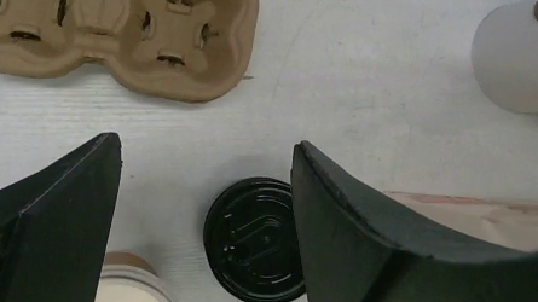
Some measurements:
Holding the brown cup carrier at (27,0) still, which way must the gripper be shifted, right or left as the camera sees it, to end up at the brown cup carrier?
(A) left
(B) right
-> (A)
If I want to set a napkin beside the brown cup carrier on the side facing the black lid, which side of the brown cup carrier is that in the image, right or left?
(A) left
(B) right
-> (B)
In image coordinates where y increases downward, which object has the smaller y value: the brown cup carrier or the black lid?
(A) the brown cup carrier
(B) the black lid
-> (A)
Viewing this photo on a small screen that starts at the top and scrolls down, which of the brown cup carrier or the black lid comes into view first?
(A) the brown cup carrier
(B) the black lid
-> (A)
